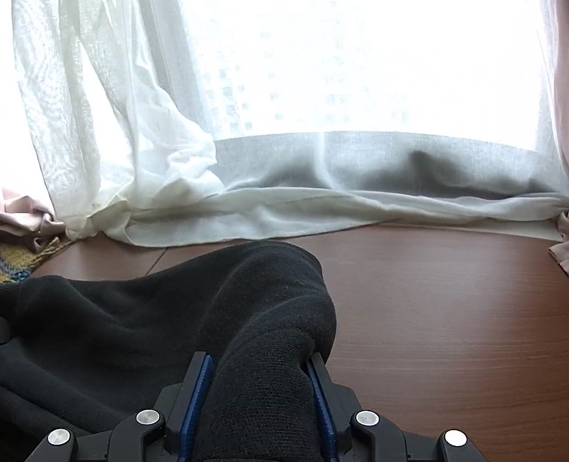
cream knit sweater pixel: cream knit sweater not visible
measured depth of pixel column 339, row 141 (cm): 45.8
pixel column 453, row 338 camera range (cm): 24.6
